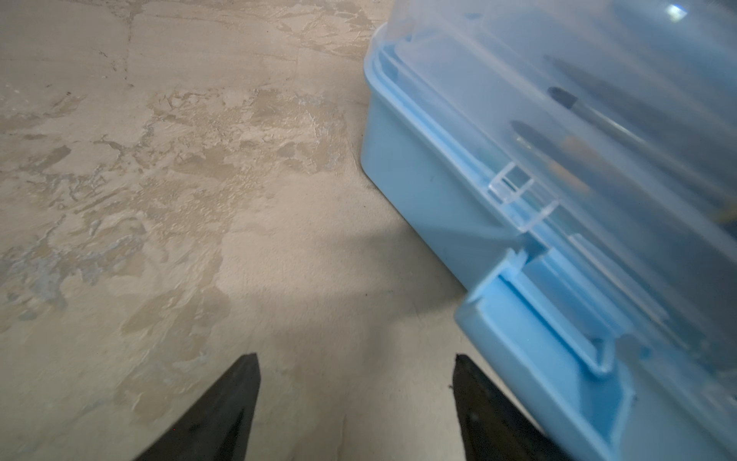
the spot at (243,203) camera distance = 0.164 meters
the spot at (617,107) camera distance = 0.081 meters
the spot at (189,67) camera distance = 0.212 meters
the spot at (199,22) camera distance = 0.241 meters
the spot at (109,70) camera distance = 0.200 meters
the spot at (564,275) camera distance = 0.086 meters
